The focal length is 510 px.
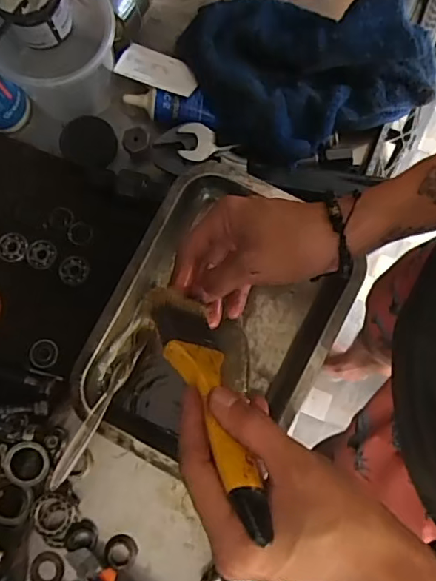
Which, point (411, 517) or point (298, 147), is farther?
point (411, 517)

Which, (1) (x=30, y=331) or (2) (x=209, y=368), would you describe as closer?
(2) (x=209, y=368)

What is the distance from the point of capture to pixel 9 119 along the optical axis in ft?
1.614

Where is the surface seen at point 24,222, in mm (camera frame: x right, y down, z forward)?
(-192, -69, 507)

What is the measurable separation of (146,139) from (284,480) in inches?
13.45

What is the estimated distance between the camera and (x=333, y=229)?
13.37 inches

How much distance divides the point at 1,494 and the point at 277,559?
0.291 meters

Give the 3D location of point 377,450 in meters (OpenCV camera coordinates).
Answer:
(0.173, 0.172, 0.570)

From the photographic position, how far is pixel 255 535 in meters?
0.276

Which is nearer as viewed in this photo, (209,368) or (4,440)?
(209,368)

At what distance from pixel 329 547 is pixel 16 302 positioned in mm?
349

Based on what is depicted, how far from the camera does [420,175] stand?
1.087 feet

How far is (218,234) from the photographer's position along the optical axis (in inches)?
14.84

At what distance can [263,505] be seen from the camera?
0.287 m

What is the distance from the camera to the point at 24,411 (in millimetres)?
471

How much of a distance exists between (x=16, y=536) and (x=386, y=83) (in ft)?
1.797

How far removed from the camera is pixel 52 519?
1.532 ft

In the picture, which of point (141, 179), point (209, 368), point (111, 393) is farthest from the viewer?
point (141, 179)

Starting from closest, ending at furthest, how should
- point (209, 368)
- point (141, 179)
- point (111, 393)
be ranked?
point (209, 368), point (111, 393), point (141, 179)

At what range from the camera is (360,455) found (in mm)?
592

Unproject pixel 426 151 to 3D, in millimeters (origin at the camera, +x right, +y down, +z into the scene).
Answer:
(619, -415, 1484)

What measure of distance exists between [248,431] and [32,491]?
0.260 m

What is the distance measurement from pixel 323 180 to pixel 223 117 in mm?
115
